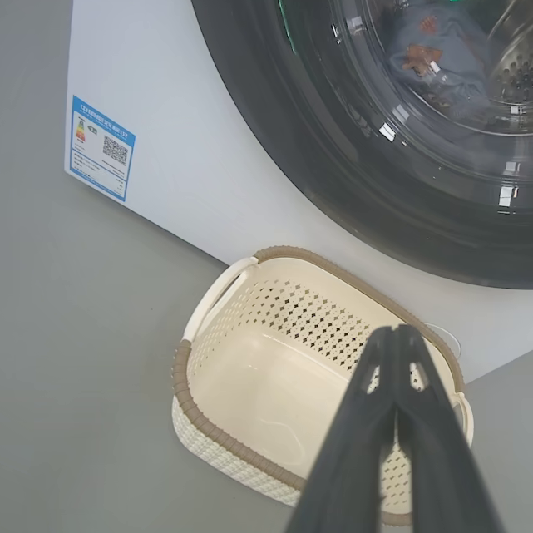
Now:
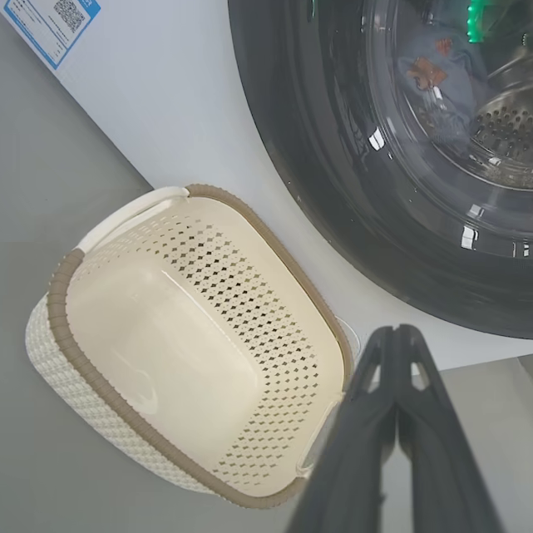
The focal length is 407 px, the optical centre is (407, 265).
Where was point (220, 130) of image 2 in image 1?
[264, 194]
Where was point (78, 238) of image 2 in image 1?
[183, 330]
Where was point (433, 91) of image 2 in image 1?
[434, 71]
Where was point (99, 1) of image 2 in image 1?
[132, 130]
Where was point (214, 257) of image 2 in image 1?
[301, 308]
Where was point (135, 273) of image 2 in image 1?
[243, 345]
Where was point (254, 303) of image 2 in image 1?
[349, 337]
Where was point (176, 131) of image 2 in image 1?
[230, 210]
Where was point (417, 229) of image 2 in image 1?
[468, 210]
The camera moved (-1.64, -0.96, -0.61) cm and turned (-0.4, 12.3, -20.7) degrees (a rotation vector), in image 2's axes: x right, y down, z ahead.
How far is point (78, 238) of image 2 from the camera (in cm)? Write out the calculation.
Same point in image 1: (183, 330)
Lens distortion: too large to triangulate
Depth by eye ≈ 38.9 cm
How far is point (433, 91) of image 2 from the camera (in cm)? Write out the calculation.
Same point in image 1: (434, 71)
Lens distortion: small
With the camera's turn undone = (434, 71) rotated by (0.4, -12.3, 20.7) degrees = (415, 76)
Shift in x = 415 − 433 = -18 px
Pixels from centre = 415 − 407 = 8 px
Depth = (focal length × move right − pixels from centre × move ahead) ÷ shift = (407 × (-1.64) − 8 × (-0.61)) ÷ (-18) = (-667.48 − (-4.88)) ÷ (-18) = -662.6 ÷ (-18) = 36.8 cm
